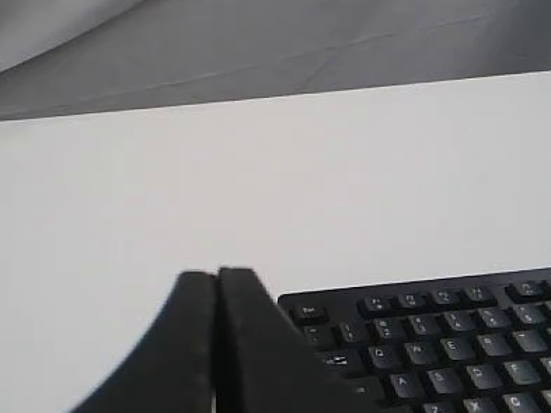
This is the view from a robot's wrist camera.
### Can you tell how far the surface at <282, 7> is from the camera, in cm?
I'd say 99.6 cm.

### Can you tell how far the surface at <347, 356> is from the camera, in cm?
I'd say 35.3 cm.

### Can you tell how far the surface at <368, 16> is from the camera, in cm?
I'd say 104.3 cm.

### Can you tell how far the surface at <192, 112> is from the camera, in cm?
I'd say 62.1 cm.

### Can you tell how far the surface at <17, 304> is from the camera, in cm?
I'd say 41.3 cm.

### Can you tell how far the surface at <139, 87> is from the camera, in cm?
I'd say 100.0 cm.

